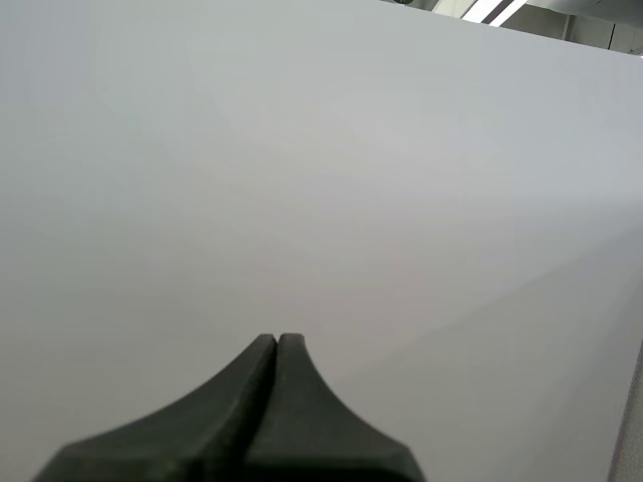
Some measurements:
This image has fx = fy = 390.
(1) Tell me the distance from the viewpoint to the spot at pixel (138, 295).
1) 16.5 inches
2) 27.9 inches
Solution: 1
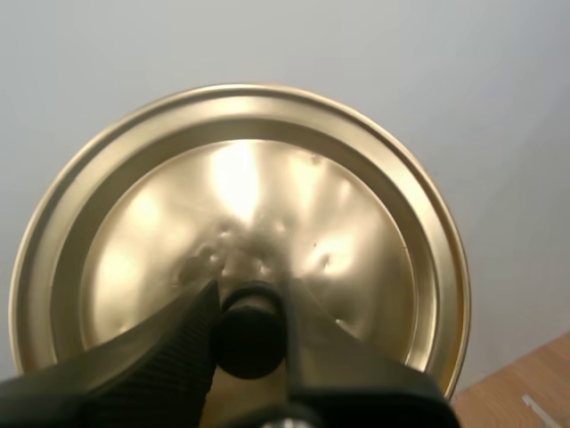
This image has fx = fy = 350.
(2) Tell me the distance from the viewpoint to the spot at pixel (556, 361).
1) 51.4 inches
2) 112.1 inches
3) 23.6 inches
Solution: 3
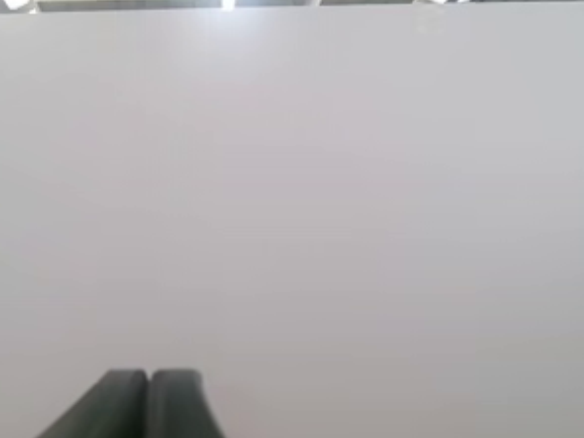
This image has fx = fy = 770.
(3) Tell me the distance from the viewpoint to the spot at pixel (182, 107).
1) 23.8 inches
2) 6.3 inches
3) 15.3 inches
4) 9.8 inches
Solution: 1
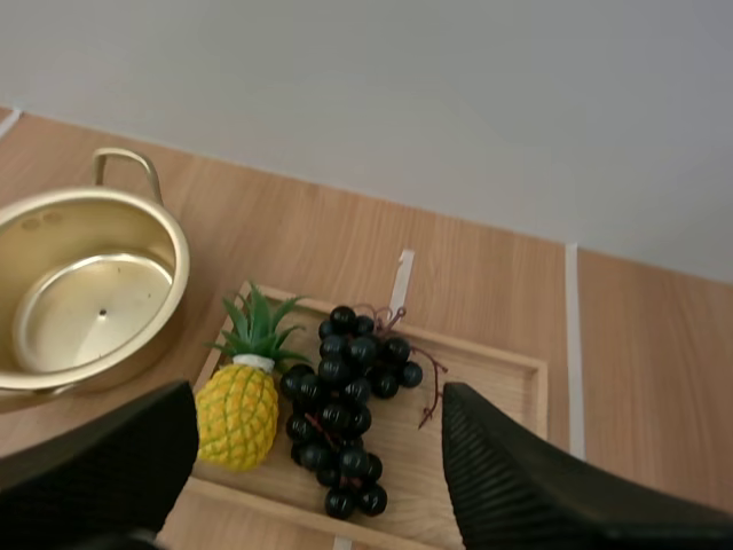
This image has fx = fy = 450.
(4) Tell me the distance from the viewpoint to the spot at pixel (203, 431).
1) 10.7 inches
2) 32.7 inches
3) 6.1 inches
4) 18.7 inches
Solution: 1
